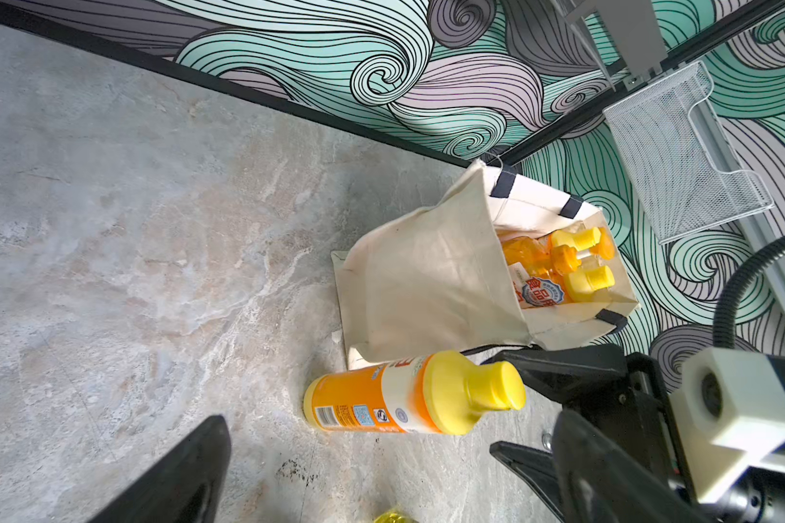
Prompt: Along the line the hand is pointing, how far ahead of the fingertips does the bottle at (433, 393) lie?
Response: 9.6 cm

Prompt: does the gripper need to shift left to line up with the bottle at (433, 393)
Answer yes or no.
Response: no

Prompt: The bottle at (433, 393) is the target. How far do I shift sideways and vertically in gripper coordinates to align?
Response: 3.0 cm right, 10.6 cm down

